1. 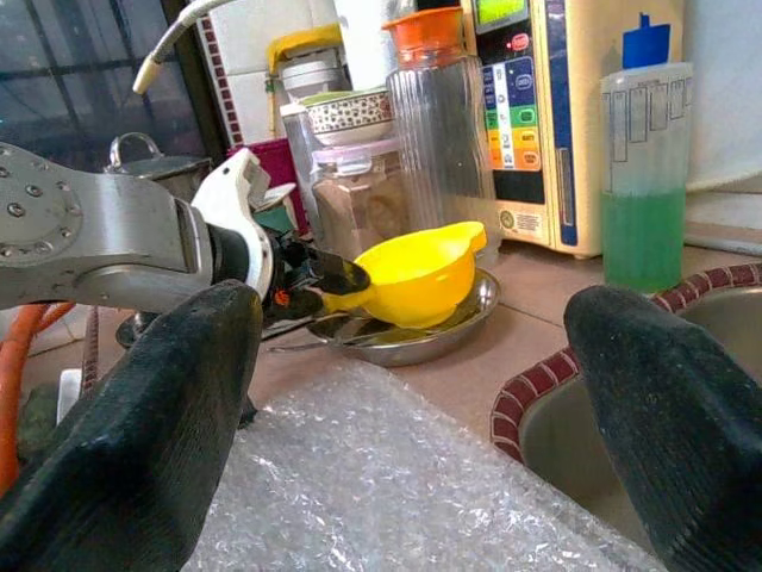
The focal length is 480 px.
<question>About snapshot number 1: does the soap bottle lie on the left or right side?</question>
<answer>right</answer>
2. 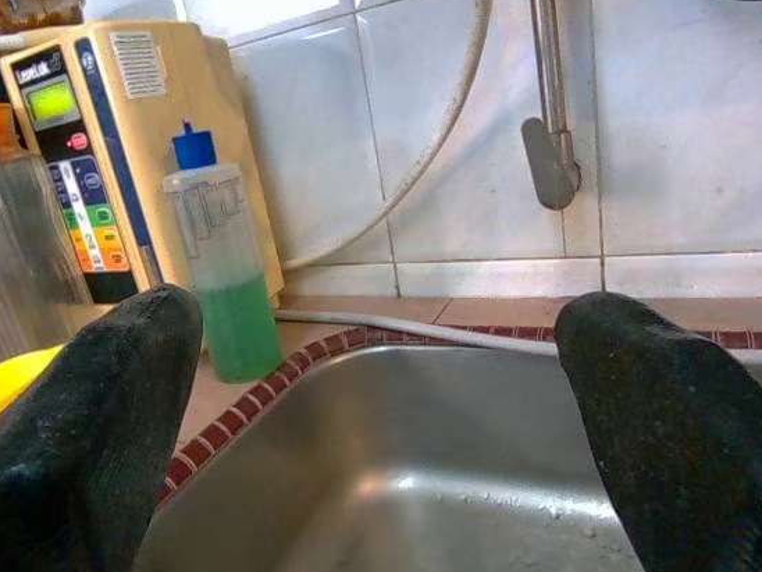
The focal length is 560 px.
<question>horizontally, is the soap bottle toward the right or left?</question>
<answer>left</answer>
